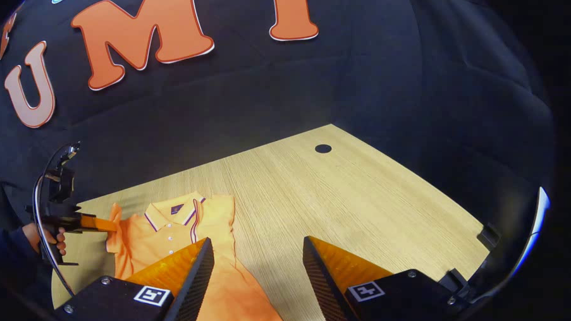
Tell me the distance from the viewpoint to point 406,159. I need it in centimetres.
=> 81.9 cm
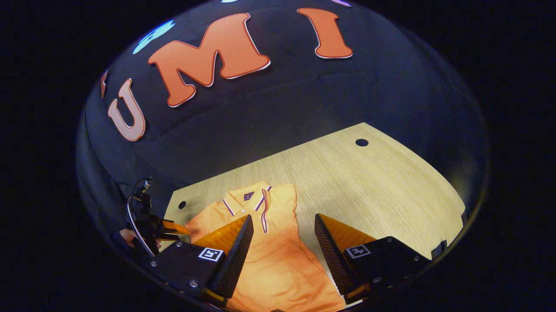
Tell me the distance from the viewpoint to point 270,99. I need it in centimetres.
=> 40.3 cm
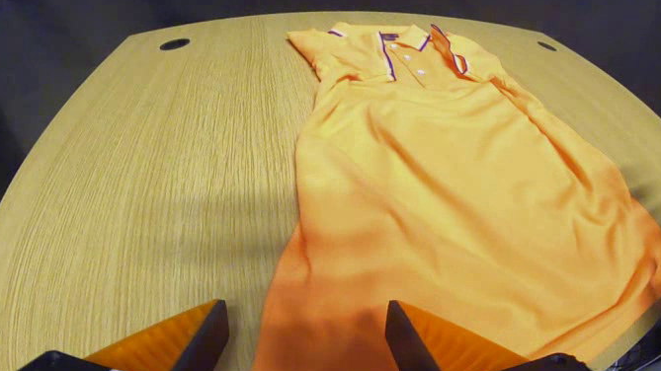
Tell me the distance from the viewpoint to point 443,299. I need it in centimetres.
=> 18.0 cm
